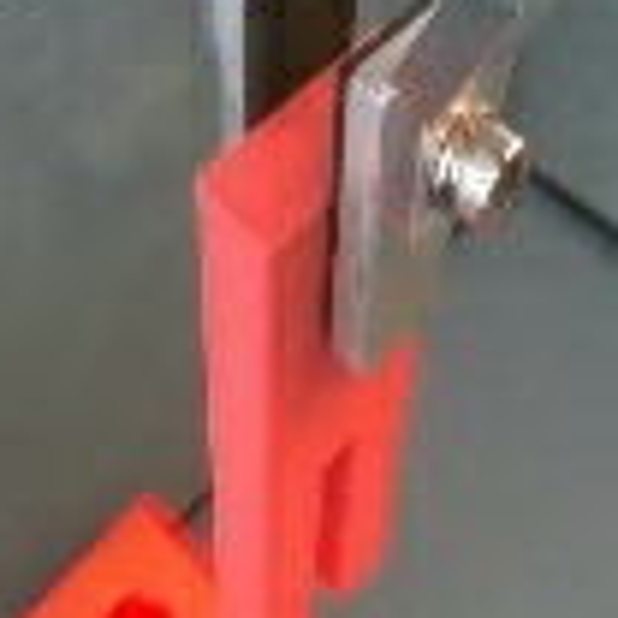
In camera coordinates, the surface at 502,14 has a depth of 11 cm.
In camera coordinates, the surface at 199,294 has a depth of 49 cm.
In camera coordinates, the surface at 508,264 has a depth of 59 cm.
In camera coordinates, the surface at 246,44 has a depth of 13 cm.
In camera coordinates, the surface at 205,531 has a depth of 47 cm.
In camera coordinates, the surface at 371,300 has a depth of 13 cm.
